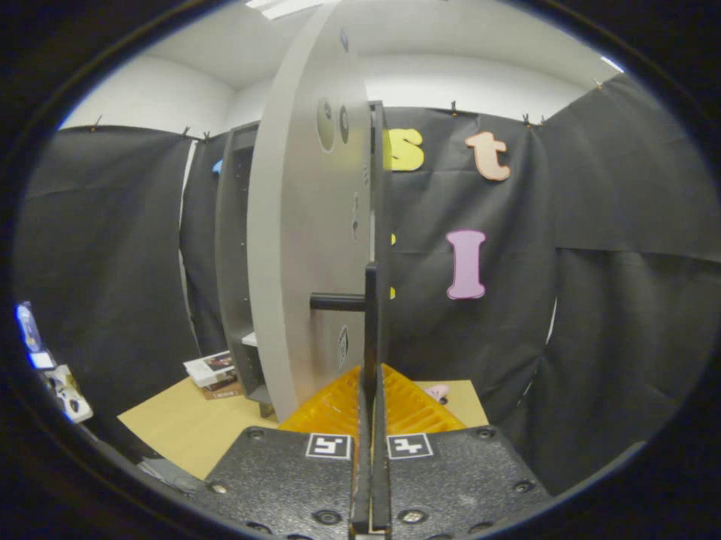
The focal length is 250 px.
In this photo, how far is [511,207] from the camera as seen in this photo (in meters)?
0.89

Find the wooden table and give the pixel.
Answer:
(181,427)

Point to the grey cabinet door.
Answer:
(301, 247)

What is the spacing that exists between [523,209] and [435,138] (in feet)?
1.76

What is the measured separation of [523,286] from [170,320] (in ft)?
5.70

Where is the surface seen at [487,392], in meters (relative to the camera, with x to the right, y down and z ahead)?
(0.650, 0.718, 0.990)

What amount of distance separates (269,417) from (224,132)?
1661 millimetres

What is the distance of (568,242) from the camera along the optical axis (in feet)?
2.51

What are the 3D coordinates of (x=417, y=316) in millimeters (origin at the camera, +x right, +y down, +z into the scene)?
(245, 226, 1015)

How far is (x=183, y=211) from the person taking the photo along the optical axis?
1087 mm

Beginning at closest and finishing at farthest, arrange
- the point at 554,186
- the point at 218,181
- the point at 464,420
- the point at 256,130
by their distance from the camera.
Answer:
the point at 256,130 → the point at 464,420 → the point at 554,186 → the point at 218,181

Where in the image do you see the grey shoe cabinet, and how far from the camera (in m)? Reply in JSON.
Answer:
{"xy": [233, 255], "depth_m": 0.571}

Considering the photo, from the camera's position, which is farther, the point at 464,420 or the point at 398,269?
the point at 398,269

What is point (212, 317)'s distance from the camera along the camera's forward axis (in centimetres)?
108.8

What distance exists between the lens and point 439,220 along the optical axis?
960 mm

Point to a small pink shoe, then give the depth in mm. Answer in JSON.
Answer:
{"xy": [437, 391], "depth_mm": 752}

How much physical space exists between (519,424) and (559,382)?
45.3 cm

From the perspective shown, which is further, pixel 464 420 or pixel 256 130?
pixel 464 420

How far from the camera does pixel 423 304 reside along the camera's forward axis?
3.303 ft

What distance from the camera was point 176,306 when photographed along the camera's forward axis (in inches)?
40.41

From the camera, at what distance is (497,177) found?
0.89 m
